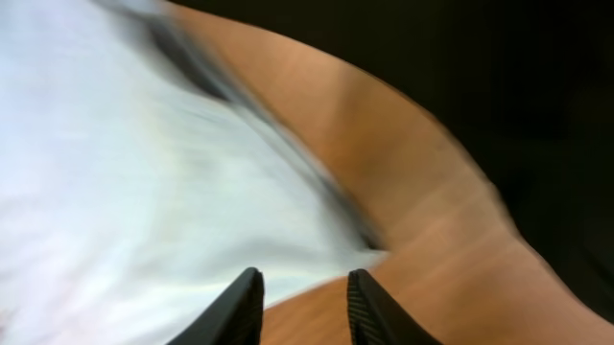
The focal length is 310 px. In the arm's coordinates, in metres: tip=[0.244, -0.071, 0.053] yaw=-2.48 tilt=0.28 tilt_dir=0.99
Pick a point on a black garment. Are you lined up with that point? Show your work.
Black garment: at (502, 63)
Spot straight below the gripper: (339, 182)
Gap right in the picture ≈ 0.053 m
Gap up in the picture ≈ 0.058 m
Picture right, in the arm's axes = (cos(yaw), sin(yaw)) = (cos(-2.48), sin(-2.48)) = (-0.789, -0.614)
Picture up, in the arm's axes = (-sin(yaw), cos(yaw)) = (0.614, -0.789)
Move = gap right × picture right + gap up × picture up = 0.053 × (-0.789, -0.614) + 0.058 × (0.614, -0.789) = (-0.006, -0.078) m
New position = tip + move = (0.244, -0.071) + (-0.006, -0.078) = (0.238, -0.149) m
Distance to move = √((-0.006)² + (-0.078)²) = 0.078 m
Lined up (within 0.02 m)? 0.078 ≥ 0.02, so no
